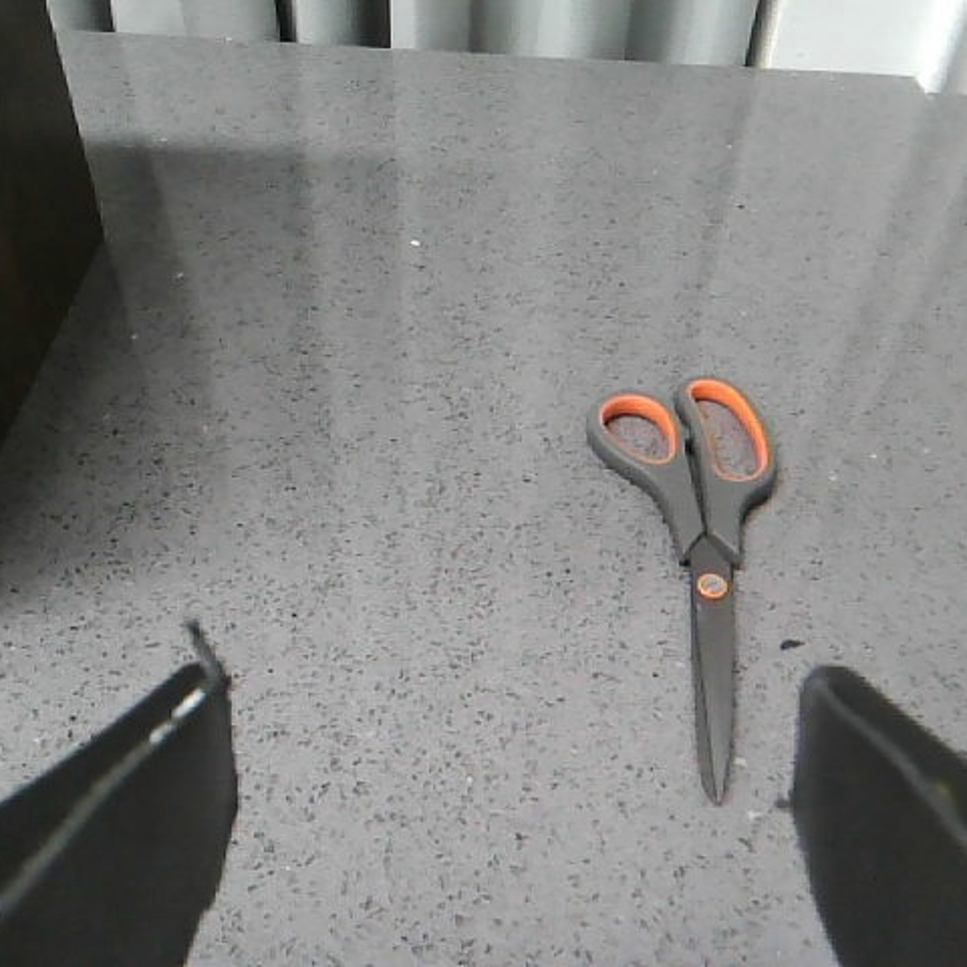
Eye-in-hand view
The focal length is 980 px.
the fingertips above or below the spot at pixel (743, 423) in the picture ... Below.
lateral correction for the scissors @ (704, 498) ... Right.
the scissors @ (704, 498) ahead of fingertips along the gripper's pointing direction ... 255mm.
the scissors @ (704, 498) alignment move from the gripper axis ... Right 71mm / down 77mm.
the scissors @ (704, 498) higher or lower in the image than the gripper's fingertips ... Higher.
